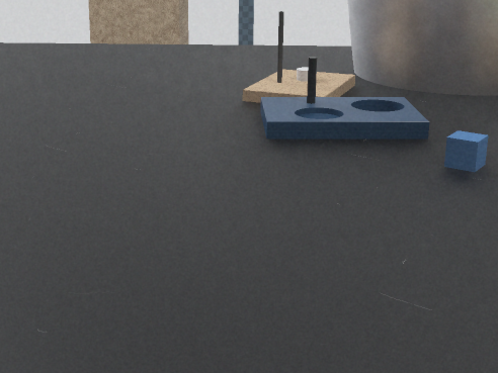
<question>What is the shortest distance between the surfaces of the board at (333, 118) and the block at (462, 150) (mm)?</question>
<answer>Around 49mm.</answer>
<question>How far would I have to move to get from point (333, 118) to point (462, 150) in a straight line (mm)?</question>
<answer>Around 105mm.</answer>
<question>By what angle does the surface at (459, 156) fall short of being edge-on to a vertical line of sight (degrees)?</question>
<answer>Around 0°.</answer>
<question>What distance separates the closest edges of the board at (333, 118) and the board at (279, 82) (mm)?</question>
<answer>Around 12mm.</answer>
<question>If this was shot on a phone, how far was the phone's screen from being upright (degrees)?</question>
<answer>Around 19°.</answer>
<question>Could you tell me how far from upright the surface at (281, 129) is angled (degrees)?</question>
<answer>Around 0°.</answer>
